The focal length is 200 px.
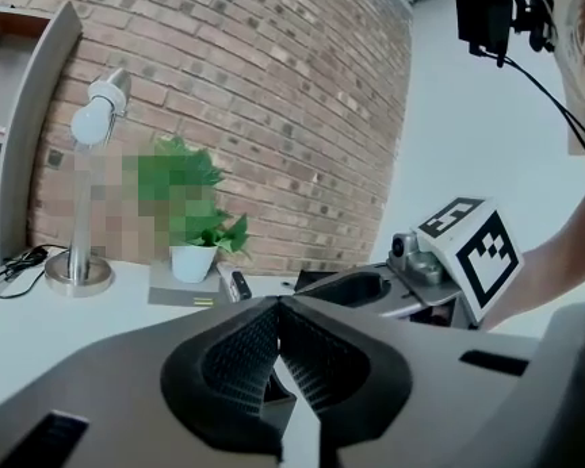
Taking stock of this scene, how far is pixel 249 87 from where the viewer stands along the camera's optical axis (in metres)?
0.51

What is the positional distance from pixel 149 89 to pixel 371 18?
1.11 metres

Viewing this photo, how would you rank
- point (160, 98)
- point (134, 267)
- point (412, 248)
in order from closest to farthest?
1. point (412, 248)
2. point (160, 98)
3. point (134, 267)

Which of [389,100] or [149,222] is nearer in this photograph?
[149,222]

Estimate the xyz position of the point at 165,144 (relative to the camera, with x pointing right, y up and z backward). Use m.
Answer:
(-0.226, 0.155, -0.301)

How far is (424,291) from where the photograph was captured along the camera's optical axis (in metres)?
0.14

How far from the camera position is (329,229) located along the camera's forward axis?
870 millimetres

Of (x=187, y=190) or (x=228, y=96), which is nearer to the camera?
(x=187, y=190)

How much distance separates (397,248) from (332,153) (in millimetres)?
660

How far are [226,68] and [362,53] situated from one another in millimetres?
670

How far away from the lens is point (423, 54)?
0.85 metres

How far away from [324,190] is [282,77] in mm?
441

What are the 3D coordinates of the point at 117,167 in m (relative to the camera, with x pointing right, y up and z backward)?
(-0.439, 0.154, -0.391)

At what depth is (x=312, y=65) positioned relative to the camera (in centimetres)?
59.1

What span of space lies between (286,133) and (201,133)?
0.28 m

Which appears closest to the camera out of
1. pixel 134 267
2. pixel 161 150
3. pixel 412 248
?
pixel 412 248

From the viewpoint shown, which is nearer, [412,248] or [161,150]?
[412,248]

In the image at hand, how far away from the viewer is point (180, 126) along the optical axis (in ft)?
1.46

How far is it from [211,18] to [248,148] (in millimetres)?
425

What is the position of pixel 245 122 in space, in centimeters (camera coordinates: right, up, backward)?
(-13.8, 33.0, -53.9)

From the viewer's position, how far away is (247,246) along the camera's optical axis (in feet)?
2.21

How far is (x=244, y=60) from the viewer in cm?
46.7

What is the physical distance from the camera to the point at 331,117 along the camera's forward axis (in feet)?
2.30
